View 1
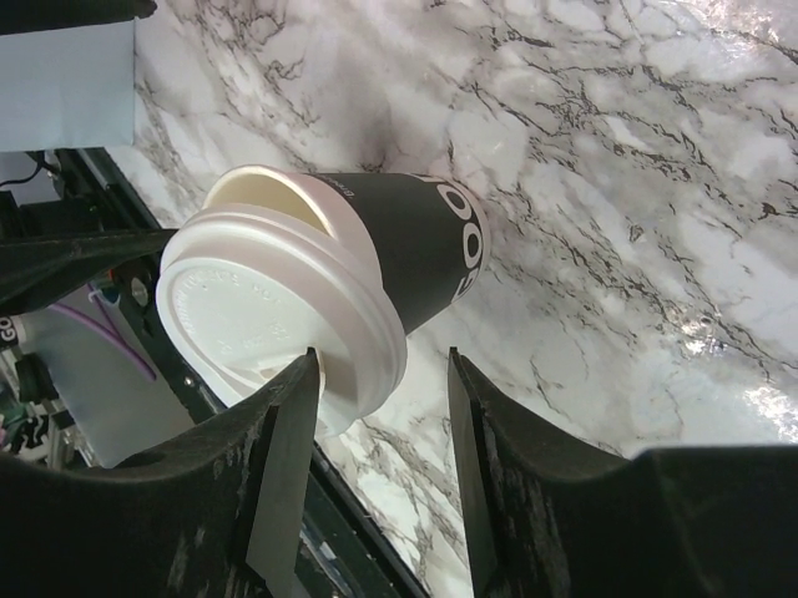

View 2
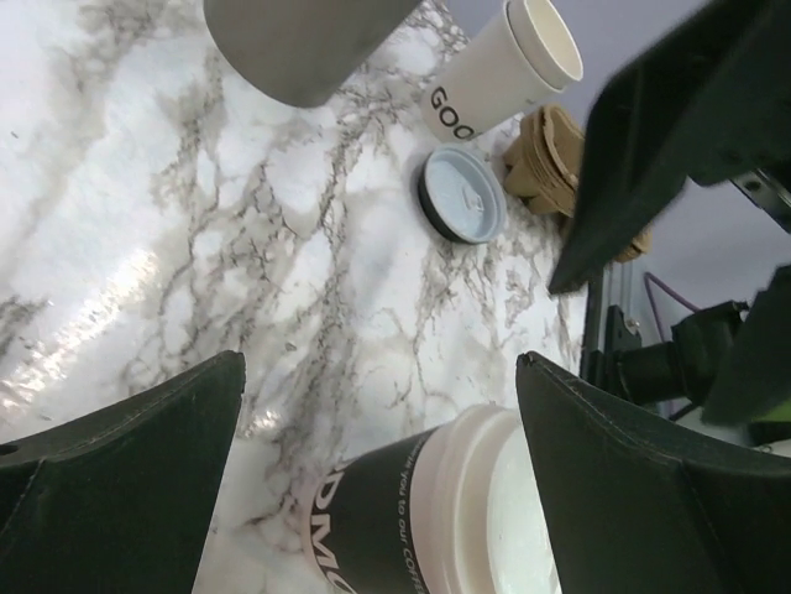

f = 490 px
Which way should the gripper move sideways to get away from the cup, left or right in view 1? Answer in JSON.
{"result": "right"}
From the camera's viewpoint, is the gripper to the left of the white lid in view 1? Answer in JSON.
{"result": false}
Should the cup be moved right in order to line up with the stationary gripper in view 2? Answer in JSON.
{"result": false}
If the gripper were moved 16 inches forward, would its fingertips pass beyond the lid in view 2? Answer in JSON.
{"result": true}
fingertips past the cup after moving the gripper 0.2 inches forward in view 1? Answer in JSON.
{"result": false}
